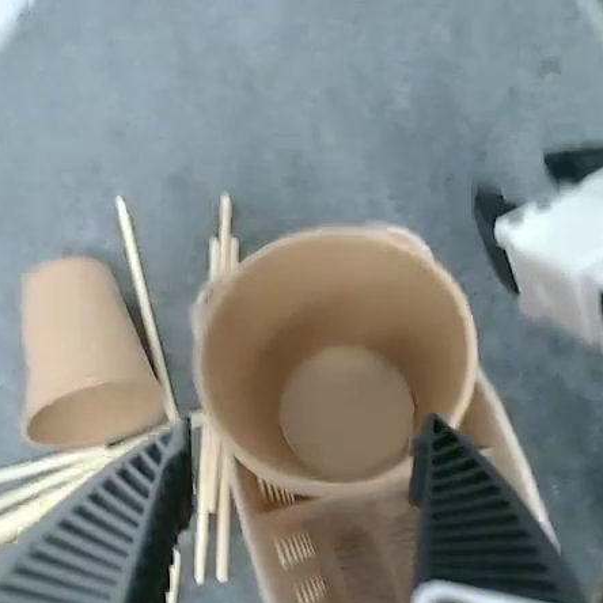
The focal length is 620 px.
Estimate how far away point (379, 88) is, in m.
0.341
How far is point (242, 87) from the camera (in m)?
0.350
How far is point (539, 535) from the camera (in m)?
0.088
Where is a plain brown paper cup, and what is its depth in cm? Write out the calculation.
Location: (80, 356)
Edge pixels: (91, 258), (93, 444)
Size in the image = √((93 - 91)² + (444 - 258)²) = 186 px
Actual size ≈ 10.0 cm
Distance = focal length · actual size / size in the image = 620 · 10.0 / 186 = 33.3 cm
